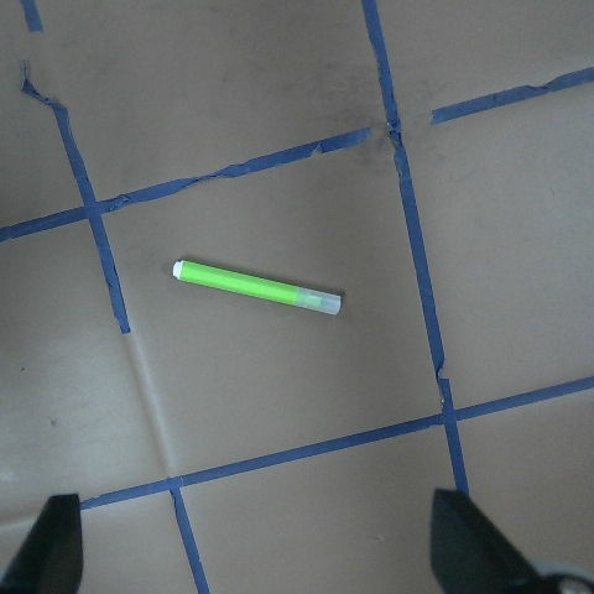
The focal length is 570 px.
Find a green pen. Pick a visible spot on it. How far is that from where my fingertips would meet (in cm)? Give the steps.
Where the fingertips would meet: pixel (253, 508), depth: about 16.0 cm
Green pen: pixel (258, 285), depth: about 44.4 cm
Forward = object depth - fingertip depth = 44.4 - 16.0 = 28.4 cm
Right of the fingertips: about 2.3 cm
Down from the fingertips: about -6.6 cm
Distance = sqrt(forward^2 + right^2 + down^2) = sqrt(28.4^2 + 2.3^2 + (-6.6)^2) = 29.2 cm
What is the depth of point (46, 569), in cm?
11.4
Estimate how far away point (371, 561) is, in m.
0.503
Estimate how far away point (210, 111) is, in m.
0.430
